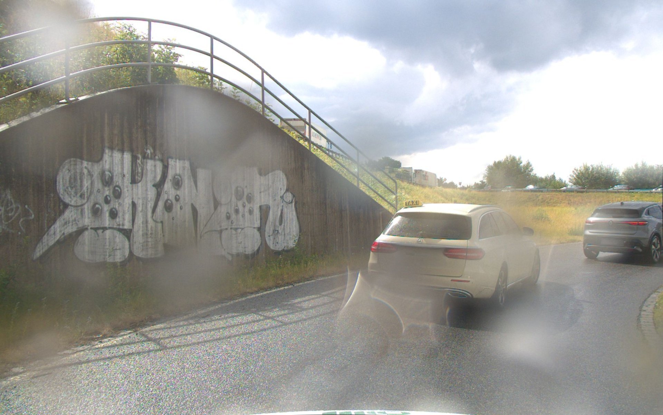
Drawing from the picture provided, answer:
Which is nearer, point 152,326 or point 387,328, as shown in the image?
point 152,326

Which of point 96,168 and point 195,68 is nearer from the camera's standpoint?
point 96,168

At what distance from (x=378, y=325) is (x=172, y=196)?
5.23 metres

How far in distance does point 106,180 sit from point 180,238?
206 centimetres

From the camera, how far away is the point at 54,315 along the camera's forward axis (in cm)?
628

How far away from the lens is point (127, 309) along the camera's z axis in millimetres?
7538

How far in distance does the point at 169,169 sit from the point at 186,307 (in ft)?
12.3

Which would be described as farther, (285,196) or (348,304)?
(285,196)

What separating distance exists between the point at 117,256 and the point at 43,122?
241 centimetres

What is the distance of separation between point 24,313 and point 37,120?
112 inches

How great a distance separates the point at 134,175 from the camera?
978 centimetres

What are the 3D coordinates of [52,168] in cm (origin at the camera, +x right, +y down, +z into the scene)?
(-421, -51, 824)

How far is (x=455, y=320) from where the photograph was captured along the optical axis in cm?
737

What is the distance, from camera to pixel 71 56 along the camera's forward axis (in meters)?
10.3

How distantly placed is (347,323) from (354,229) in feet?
29.0

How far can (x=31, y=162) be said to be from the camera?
7.93 meters

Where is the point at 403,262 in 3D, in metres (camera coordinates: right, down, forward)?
(0.91, 0.76, 7.60)

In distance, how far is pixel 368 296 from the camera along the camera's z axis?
818 cm

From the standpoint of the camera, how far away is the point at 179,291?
887 cm

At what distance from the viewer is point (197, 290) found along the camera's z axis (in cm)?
858

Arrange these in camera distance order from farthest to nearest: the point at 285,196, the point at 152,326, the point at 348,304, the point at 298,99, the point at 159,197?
the point at 298,99, the point at 285,196, the point at 159,197, the point at 348,304, the point at 152,326

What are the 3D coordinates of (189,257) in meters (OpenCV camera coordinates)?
(-2.92, 1.00, 10.99)

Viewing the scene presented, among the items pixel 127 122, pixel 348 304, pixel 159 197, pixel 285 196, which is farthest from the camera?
pixel 285 196
